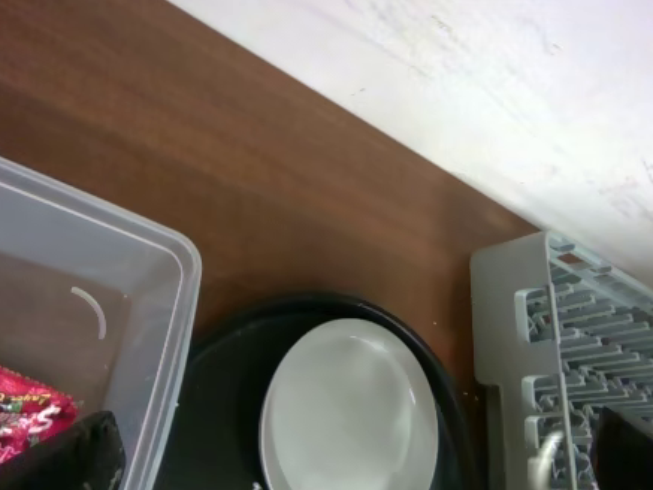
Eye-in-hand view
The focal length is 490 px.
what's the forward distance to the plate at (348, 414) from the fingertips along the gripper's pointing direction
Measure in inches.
10 inches.
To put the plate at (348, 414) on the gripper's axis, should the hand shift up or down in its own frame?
Down.
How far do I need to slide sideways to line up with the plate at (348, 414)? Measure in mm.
Left 11 millimeters.
